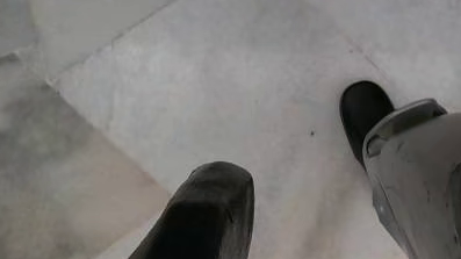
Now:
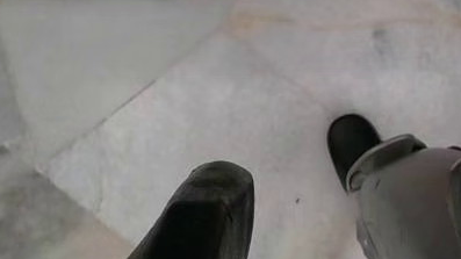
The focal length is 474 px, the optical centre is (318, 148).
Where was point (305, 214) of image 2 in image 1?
[319, 149]
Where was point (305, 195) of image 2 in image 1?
[320, 128]
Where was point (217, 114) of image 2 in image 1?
[237, 38]
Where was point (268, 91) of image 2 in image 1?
[292, 18]
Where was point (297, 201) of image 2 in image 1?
[312, 134]
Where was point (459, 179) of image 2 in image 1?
on the gripper
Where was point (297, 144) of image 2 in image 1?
[317, 76]
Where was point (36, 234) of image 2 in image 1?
[41, 148]
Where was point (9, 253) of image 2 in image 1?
[12, 166]
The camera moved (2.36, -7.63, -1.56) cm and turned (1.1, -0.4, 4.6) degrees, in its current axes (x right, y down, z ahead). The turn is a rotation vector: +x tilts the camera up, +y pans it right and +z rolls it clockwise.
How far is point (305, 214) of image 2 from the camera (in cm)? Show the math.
Same point in image 1: (319, 149)
Lens distortion: small
Without the rotation = (319, 149) rotated by (-1.1, 0.4, -4.6) degrees = (323, 158)
Parallax in y = 158 − 214 = -56 px
Pixels from centre = 158 − 148 = 10 px
Depth = (focal length × move down − pixels from centre × move ahead) ÷ parallax = (474 × (-7.63) − 10 × (-1.56)) ÷ (-56) = (-3616.62 − (-15.6)) ÷ (-56) = -3601.02 ÷ (-56) = 64.3 cm
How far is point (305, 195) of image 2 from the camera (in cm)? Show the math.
Same point in image 1: (320, 128)
Lens distortion: small
Without the rotation = (320, 128) rotated by (-1.1, 0.4, -4.6) degrees = (322, 137)
Parallax in y = 137 − 195 = -58 px
Pixels from centre = 137 − 148 = -11 px
Depth = (focal length × move down − pixels from centre × move ahead) ÷ parallax = (474 × (-7.63) − (-11) × (-1.56)) ÷ (-58) = (-3616.62 − 17.16) ÷ (-58) = -3633.78 ÷ (-58) = 62.7 cm
